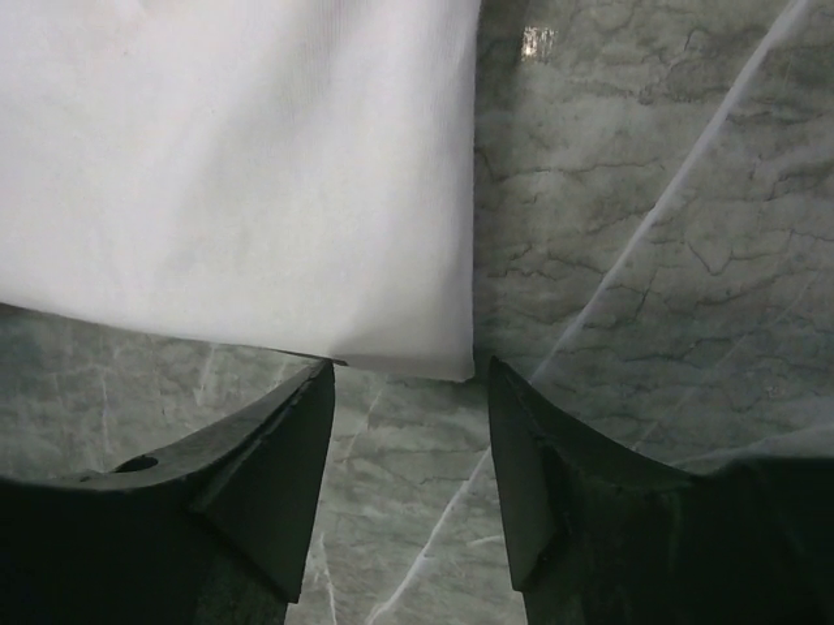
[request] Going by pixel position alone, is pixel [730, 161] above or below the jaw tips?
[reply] Above
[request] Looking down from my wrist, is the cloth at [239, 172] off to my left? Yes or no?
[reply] Yes
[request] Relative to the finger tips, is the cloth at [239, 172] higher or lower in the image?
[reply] Higher
